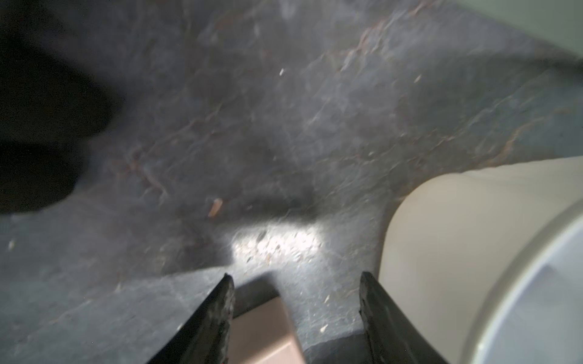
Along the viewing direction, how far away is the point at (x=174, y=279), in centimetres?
9.7 centimetres
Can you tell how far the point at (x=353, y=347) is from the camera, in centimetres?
15.2 centimetres
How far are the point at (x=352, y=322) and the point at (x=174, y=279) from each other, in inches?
4.7 inches
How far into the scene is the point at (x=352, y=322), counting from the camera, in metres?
0.143 metres
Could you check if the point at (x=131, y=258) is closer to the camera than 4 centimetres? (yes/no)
no
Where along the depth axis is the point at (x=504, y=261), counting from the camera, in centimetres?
6.8 centimetres
